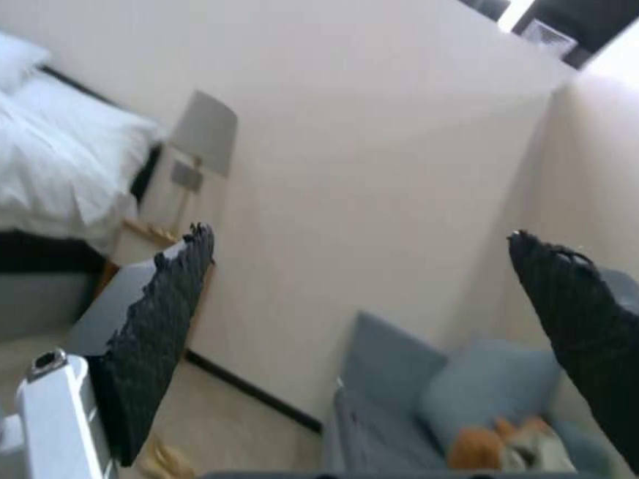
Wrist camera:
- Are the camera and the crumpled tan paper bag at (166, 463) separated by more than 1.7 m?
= Nope
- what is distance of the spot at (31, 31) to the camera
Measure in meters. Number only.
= 2.16
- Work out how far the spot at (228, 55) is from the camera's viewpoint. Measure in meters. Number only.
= 2.15
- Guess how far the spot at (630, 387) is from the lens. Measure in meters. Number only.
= 0.08
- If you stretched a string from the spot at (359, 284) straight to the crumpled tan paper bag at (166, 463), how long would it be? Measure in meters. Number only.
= 1.24
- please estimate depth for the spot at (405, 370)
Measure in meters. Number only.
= 1.86
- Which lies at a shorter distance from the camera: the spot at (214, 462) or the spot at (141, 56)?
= spot at (214, 462)
